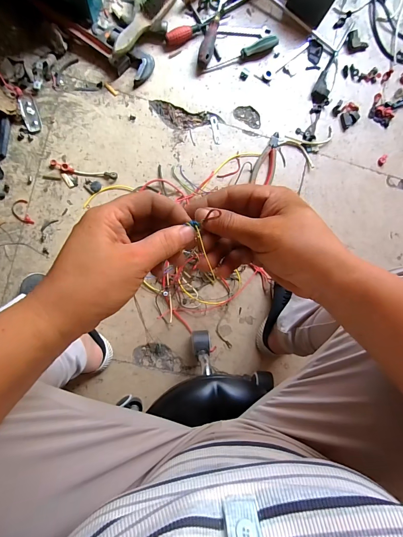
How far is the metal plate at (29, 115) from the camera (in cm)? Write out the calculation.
Edges: (23, 95), (36, 133)
Physical span across the line of sight ≈ 8.8 cm
Span in the image = √((36 - 23)² + (133 - 95)²) = 40 px
Focal length ≈ 290 px
Distance = focal length · physical span / span in the image = 290 · 8.8 / 40 = 63.8 cm
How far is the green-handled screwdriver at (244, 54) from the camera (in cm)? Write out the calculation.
Edges: (206, 72), (274, 35)
Physical span across the line of sight ≈ 18.4 cm
Span in the image = √((274 - 206)² + (72 - 35)²) = 77 px
Distance = focal length · physical span / span in the image = 290 · 18.4 / 77 = 69.3 cm
